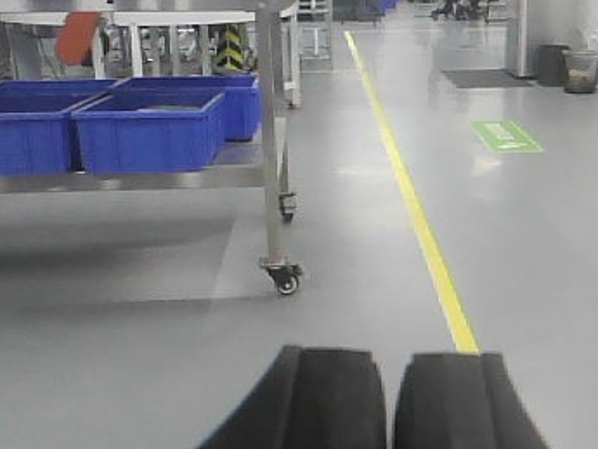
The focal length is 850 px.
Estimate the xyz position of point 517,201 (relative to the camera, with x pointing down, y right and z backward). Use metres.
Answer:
(-0.088, 0.850, -3.292)

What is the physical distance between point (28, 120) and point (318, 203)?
1.31 metres

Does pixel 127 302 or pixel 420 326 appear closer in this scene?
pixel 420 326

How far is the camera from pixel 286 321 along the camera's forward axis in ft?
7.64

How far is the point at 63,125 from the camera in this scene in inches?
90.65

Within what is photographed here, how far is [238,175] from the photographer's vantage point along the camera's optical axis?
2.35 meters

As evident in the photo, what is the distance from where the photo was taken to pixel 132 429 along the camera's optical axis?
186.1 cm

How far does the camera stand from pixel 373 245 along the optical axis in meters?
2.88

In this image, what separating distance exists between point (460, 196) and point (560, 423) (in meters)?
1.67

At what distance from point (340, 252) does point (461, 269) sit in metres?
0.41

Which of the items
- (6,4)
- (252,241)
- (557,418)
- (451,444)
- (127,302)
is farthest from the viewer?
(252,241)

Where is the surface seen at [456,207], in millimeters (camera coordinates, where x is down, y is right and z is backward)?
(-66, 601, -3240)

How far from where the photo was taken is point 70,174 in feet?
7.67

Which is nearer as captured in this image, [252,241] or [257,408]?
[257,408]

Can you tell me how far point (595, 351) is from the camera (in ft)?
6.91

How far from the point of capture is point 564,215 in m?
3.11

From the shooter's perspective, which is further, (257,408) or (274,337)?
(274,337)

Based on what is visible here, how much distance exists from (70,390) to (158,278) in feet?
2.23

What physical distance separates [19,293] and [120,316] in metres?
0.38

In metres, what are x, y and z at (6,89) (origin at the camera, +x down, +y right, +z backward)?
(-0.412, -0.883, -2.692)

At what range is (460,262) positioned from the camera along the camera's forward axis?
106.46 inches

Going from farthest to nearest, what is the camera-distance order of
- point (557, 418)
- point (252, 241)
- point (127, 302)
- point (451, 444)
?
point (252, 241)
point (127, 302)
point (557, 418)
point (451, 444)
